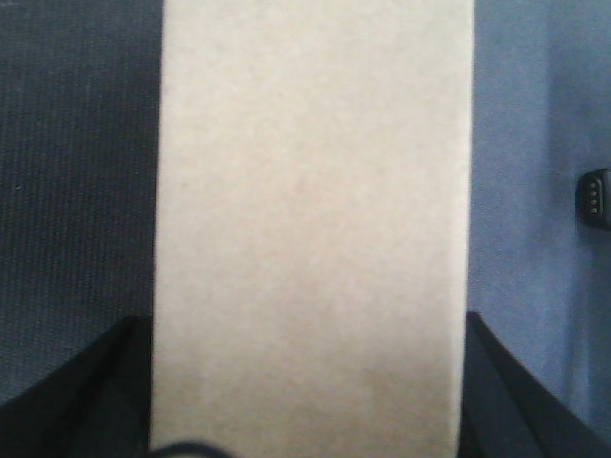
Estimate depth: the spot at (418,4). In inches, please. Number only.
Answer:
2.9
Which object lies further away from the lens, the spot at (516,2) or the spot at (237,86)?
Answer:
spot at (516,2)
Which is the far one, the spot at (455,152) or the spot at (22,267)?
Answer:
spot at (22,267)
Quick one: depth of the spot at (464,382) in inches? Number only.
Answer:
3.1
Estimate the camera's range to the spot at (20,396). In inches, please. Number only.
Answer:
2.8
